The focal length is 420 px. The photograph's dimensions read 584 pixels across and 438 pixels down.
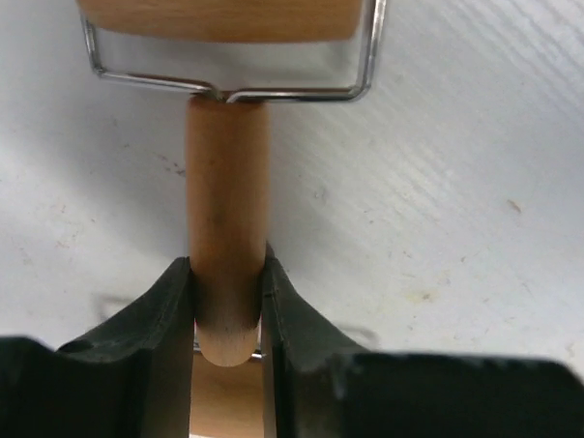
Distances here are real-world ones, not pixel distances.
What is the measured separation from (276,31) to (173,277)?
0.070 metres

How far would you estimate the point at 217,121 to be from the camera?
104 millimetres

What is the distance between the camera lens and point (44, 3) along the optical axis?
0.105 m

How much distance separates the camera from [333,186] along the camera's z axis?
13.0 cm

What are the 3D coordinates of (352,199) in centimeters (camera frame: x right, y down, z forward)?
(1.8, -0.6, 13.3)

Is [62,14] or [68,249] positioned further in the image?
[68,249]

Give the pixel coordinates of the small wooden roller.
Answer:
(227, 203)

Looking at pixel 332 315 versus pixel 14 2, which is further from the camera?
pixel 332 315

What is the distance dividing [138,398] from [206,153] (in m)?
0.065

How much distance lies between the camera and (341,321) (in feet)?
0.525

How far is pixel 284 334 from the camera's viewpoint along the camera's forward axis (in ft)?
0.268

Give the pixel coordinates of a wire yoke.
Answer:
(129, 76)

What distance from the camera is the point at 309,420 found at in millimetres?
47

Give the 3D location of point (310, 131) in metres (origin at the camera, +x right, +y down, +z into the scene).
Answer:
(0.005, -0.025, 0.121)

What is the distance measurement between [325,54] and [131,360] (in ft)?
0.286

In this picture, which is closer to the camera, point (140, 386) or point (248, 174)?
point (140, 386)

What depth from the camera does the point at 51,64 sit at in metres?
0.113

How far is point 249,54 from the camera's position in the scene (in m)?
0.111

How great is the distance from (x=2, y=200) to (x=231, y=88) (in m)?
0.095
